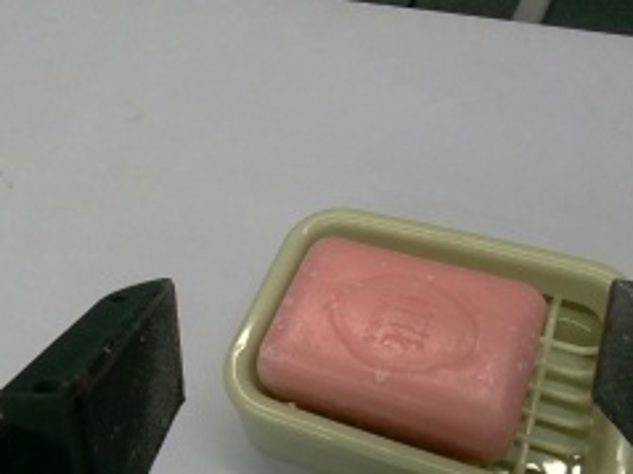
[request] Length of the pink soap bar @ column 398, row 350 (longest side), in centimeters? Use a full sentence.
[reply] From one end to the other, the pink soap bar @ column 398, row 350 is roughly 7.5 cm.
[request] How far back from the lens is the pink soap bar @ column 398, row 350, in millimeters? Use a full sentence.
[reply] The pink soap bar @ column 398, row 350 appears at a camera distance of 164 mm.
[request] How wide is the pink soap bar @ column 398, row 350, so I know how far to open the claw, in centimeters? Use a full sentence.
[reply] The pink soap bar @ column 398, row 350 is roughly 5.3 cm across.
